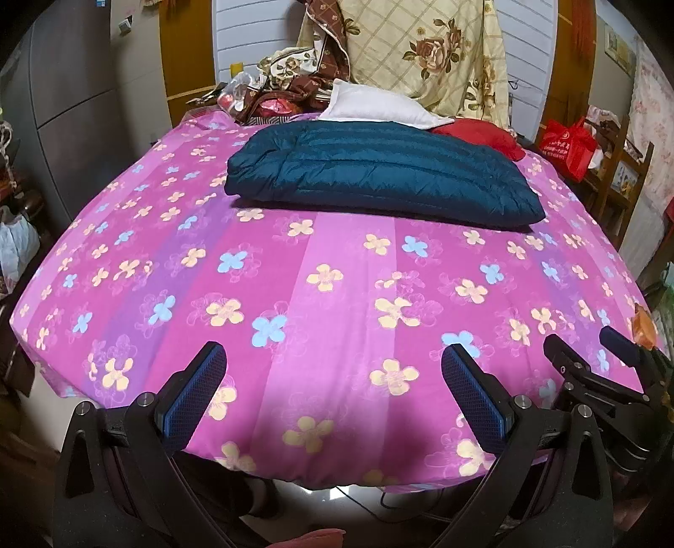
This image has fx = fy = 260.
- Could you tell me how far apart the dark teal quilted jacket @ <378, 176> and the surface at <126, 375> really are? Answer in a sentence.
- The estimated distance from the surface at <126, 375> to the dark teal quilted jacket @ <378, 176> is 0.402 metres.
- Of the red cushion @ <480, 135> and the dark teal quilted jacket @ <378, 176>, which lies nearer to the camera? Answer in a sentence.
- Comparing the red cushion @ <480, 135> and the dark teal quilted jacket @ <378, 176>, the smaller distance from the camera belongs to the dark teal quilted jacket.
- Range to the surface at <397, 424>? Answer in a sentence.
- The picture puts the surface at <397, 424> at a depth of 0.187 metres.
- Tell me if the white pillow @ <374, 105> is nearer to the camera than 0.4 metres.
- no
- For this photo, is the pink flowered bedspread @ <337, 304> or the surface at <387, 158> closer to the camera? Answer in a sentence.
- Depth-wise, of the pink flowered bedspread @ <337, 304> and the surface at <387, 158>, the nearer is the pink flowered bedspread @ <337, 304>.
